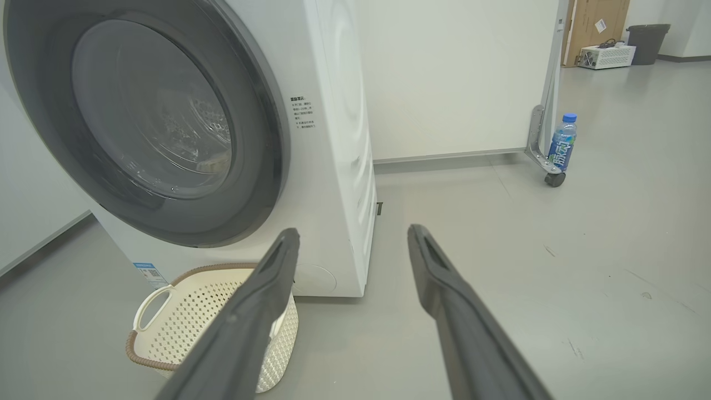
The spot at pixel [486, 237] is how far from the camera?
Approximately 765 millimetres.
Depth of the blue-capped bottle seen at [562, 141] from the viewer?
Approximately 936 millimetres.
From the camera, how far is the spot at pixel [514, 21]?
Approximately 833 millimetres.
